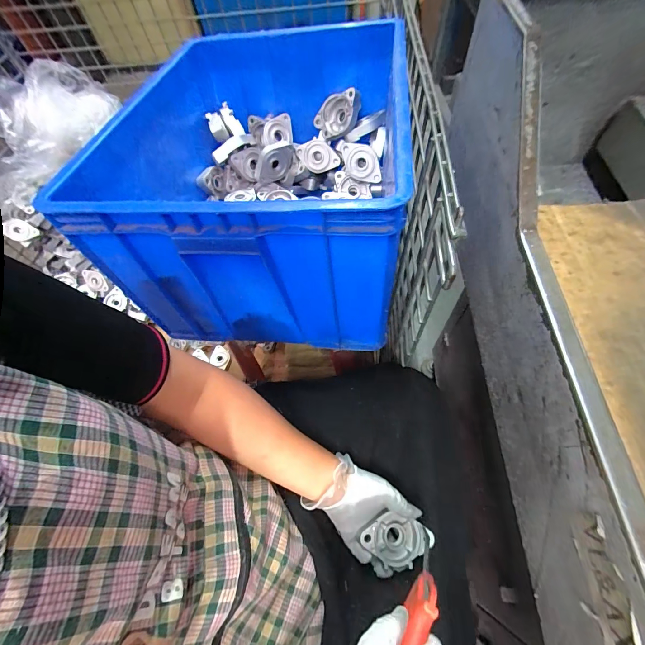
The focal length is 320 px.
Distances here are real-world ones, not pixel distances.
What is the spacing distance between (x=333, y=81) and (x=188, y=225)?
0.602 meters

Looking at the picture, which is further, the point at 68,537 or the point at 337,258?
the point at 337,258

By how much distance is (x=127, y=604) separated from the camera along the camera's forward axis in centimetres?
19.5

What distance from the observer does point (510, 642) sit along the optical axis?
1.717 feet

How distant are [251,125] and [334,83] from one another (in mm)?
217

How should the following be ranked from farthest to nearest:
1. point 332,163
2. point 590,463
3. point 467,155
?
point 332,163, point 467,155, point 590,463

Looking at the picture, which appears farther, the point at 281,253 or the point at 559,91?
the point at 559,91

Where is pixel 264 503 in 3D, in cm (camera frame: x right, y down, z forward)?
(-6.8, 21.3, 37.6)

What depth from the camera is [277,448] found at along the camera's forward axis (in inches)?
15.23

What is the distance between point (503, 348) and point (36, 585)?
0.397 metres

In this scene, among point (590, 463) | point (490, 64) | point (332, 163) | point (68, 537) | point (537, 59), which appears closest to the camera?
point (68, 537)

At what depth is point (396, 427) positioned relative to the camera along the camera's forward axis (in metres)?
0.450

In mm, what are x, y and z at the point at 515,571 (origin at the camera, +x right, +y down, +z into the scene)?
(345, 444, 570)

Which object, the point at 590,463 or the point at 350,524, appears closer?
the point at 590,463

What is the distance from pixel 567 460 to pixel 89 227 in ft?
1.706

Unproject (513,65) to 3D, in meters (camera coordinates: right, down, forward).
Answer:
(0.191, -0.258, 0.321)

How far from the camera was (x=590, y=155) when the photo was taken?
54.0 centimetres

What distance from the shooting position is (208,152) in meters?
0.657

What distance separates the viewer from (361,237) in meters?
0.328

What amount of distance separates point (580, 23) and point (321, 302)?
518 millimetres

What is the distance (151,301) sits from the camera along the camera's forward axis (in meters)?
0.491

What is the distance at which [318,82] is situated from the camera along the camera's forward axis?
741 millimetres

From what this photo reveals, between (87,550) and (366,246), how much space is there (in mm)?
320
